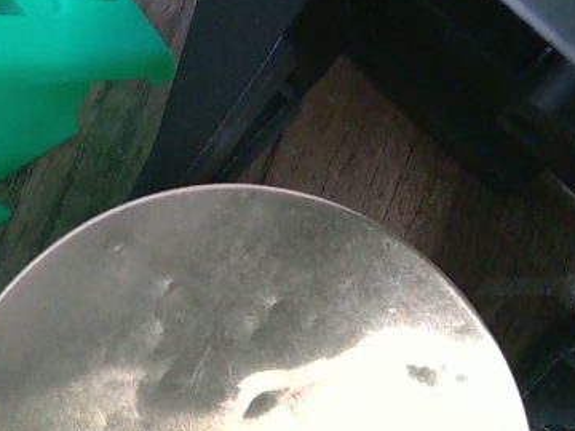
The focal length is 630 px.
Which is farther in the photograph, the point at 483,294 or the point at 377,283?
the point at 483,294

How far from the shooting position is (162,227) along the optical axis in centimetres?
8.8

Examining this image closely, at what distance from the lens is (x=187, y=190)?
8.9 cm

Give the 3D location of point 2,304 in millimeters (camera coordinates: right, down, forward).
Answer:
(-39, 12, 83)

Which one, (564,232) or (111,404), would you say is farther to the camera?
(564,232)

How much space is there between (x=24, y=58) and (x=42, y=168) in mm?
61

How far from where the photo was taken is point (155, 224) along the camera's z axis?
8.8 cm

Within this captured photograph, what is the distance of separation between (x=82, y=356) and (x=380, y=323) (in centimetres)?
4.1

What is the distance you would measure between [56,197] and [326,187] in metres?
0.068

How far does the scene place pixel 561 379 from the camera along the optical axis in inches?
5.52

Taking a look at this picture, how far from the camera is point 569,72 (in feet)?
0.300

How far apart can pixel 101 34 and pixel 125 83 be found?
4.4 cm

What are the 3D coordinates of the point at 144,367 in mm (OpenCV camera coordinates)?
(-20, 21, 83)

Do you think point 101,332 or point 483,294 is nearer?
point 101,332

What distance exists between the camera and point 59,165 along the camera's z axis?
0.153m

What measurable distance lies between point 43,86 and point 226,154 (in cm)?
4.0

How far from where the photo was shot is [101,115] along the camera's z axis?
157 mm

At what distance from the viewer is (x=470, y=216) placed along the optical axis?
16.2 centimetres

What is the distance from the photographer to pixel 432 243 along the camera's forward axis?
16.0 cm

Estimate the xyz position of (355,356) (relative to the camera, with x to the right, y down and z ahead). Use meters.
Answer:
(0.009, 0.019, 0.086)

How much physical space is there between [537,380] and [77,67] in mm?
115
